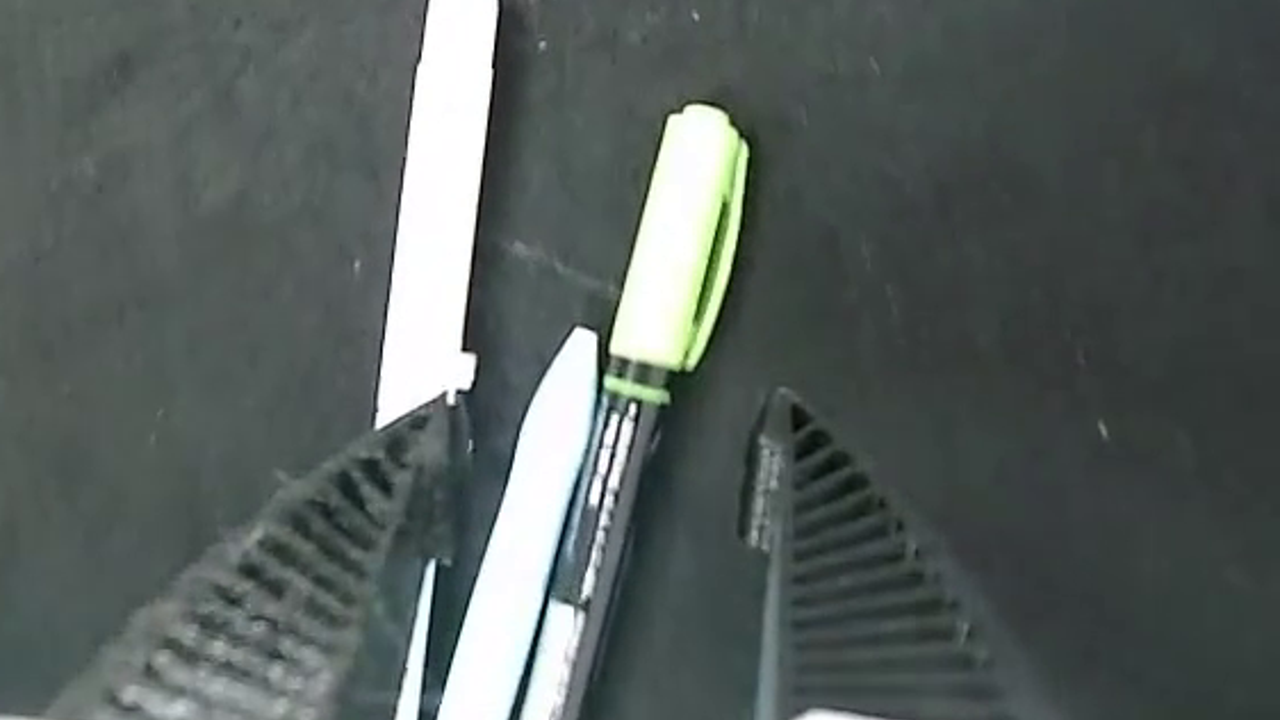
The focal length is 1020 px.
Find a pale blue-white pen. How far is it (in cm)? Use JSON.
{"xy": [518, 600], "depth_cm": 16.8}
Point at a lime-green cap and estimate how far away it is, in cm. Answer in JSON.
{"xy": [675, 235], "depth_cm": 16.4}
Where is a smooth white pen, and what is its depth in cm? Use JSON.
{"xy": [436, 190], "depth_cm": 17.4}
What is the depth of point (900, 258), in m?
0.169
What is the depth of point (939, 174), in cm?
16.9
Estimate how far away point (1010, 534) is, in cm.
16.3
